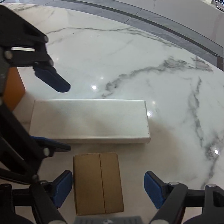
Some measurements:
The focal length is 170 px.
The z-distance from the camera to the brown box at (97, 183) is 12.9 cm.
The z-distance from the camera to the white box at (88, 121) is 21.6 cm.
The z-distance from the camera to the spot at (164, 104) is 28.4 cm.
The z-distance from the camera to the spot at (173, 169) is 22.4 cm.
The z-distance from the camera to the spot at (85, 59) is 32.1 cm.
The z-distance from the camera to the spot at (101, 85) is 28.9 cm.
